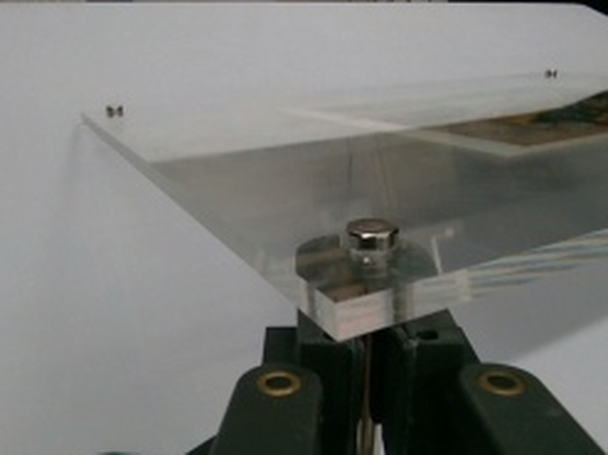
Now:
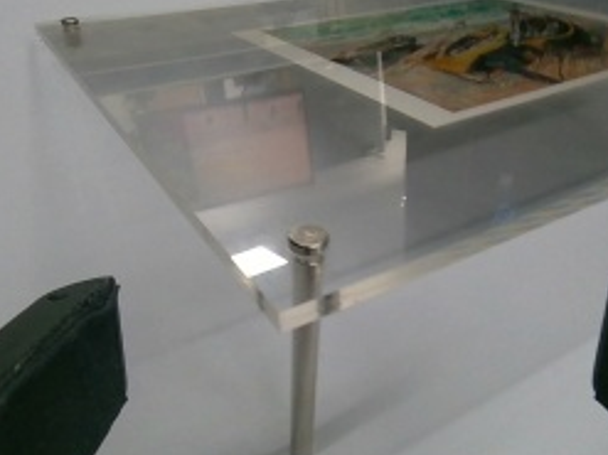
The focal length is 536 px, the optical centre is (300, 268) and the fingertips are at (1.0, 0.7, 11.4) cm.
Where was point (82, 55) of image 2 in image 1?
[126, 132]
